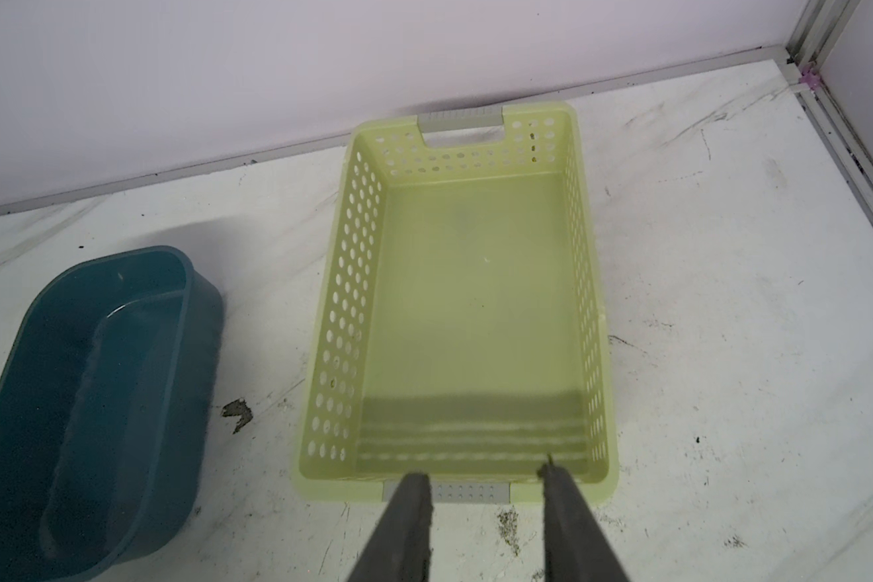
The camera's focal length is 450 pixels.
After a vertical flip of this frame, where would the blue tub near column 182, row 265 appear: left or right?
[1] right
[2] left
2
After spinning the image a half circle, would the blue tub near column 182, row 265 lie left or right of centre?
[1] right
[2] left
1
